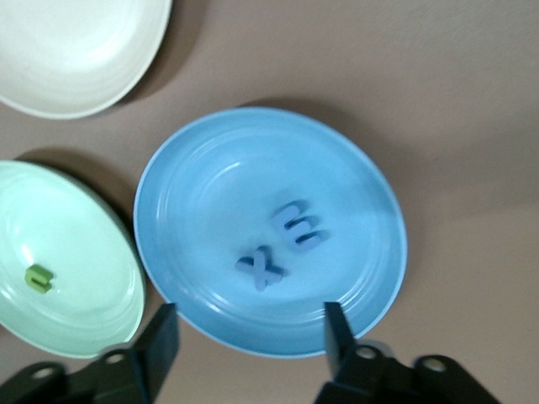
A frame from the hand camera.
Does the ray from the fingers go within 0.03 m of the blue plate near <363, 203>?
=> No
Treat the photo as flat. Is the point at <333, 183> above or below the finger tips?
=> The point at <333, 183> appears above the finger tips in the photo.
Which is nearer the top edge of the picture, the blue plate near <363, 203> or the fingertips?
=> The blue plate near <363, 203> is nearer the top of the picture than the fingertips.
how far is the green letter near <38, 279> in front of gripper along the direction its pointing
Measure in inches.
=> About 7.1 in along the axis.
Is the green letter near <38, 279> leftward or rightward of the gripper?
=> Left.
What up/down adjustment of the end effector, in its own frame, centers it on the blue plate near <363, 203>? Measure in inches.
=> The TCP, moving up or down in the end effector's frame to center on the blue plate near <363, 203>, needs to go 1.5 in up.
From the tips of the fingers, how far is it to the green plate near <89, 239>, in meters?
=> Estimated at 0.221 m.
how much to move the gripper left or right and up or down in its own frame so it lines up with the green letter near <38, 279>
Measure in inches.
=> It's 8.7 in to the left and 2.1 in down.
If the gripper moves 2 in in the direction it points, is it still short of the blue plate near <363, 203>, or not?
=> Yes
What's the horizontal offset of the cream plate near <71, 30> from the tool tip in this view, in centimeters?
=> That's 13.6 cm to the left.
